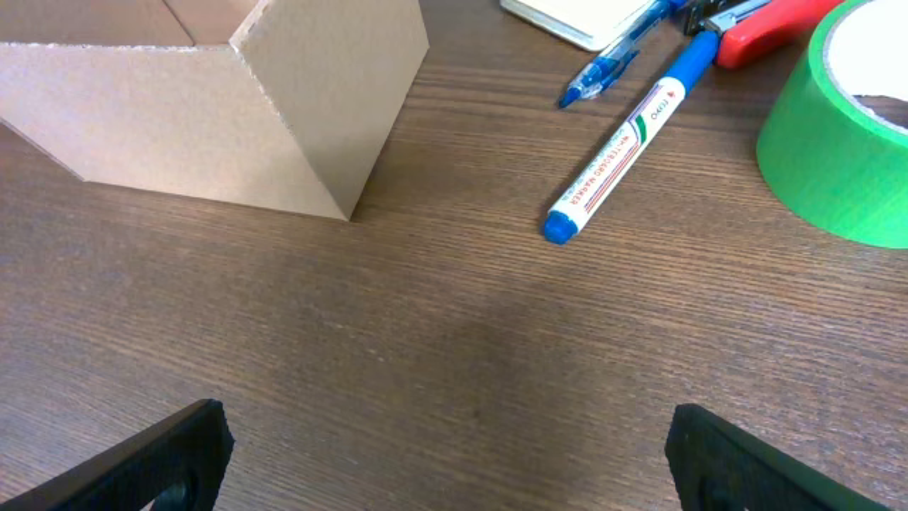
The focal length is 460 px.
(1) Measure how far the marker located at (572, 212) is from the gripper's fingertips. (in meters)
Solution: Right now, the marker located at (572, 212) is 0.125 m from the gripper tips.
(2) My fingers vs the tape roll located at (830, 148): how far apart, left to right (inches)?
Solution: The left-right offset of the tape roll located at (830, 148) with respect to the end effector is 5.4 in to the right.
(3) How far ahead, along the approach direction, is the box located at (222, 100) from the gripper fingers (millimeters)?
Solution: For the fingertips to be even with the box located at (222, 100), the arm must advance 108 mm.
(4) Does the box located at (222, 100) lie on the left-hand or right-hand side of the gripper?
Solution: For alignment with the box located at (222, 100), the direction of travel is left.
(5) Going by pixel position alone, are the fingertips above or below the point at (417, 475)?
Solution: In the photo, the fingertips are above the point at (417, 475).
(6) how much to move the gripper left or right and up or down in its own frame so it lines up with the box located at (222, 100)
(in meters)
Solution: The in-plane displacement from the gripper axis to the box located at (222, 100) amounts to 0.086 m to the left and 0.052 m up.
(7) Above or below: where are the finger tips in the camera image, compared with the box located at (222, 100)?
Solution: In the camera image, the finger tips are below the box located at (222, 100).
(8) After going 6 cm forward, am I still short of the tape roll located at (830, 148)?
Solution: Yes
